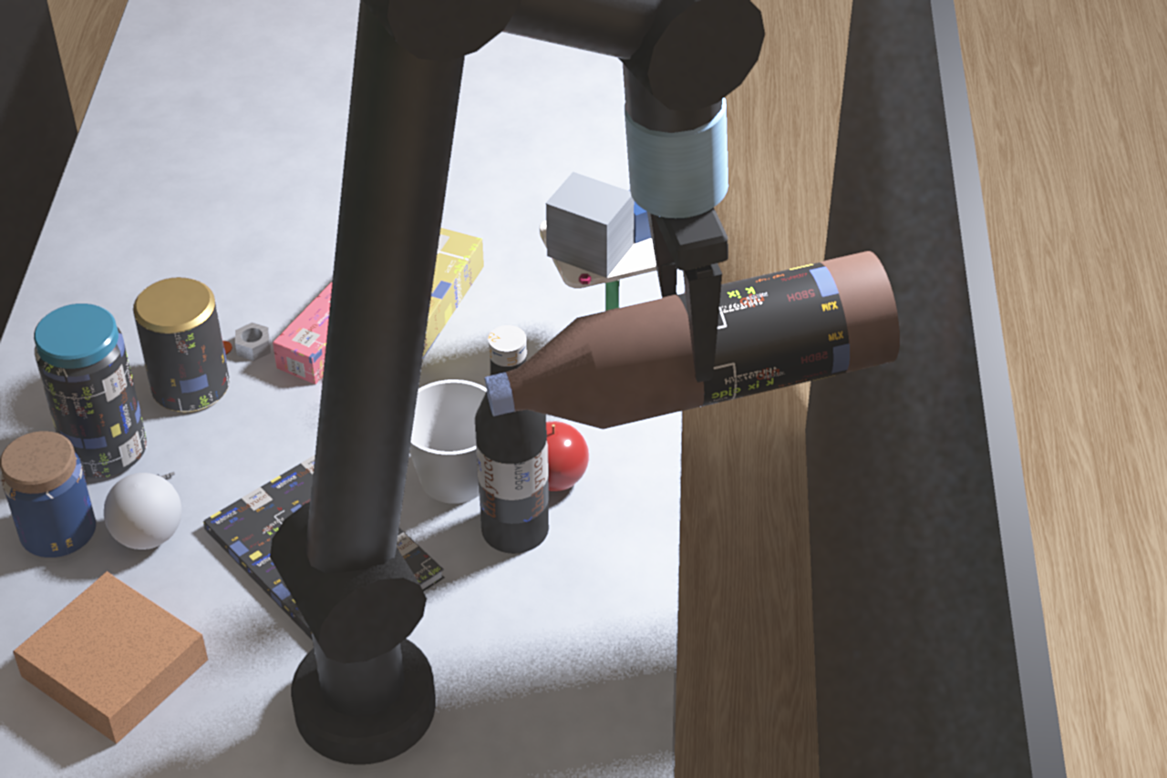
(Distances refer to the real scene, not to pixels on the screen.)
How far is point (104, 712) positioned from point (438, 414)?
1.321 feet

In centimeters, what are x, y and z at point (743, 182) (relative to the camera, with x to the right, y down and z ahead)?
(27.8, -35.8, 342.0)

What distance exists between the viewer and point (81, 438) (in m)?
1.739

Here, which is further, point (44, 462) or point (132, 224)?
point (132, 224)

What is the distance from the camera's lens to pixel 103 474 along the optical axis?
1.772m

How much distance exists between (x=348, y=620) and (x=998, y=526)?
1.557ft

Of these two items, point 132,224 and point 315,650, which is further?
point 132,224

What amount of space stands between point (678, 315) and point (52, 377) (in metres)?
0.571

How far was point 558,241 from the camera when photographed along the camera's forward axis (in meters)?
1.737

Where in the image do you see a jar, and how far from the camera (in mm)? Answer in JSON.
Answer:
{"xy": [90, 387], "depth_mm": 1697}

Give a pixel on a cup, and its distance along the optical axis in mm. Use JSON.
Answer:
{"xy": [447, 433], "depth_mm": 1786}

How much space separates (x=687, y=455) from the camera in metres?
2.964

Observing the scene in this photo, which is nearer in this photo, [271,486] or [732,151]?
[271,486]

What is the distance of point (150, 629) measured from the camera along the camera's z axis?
161.5cm

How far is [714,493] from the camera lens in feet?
9.545

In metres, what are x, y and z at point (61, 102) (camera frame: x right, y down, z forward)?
(-0.685, -0.376, 2.586)

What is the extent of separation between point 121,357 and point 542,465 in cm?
38.1

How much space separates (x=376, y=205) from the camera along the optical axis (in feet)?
4.028

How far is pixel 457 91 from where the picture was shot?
119.8 centimetres
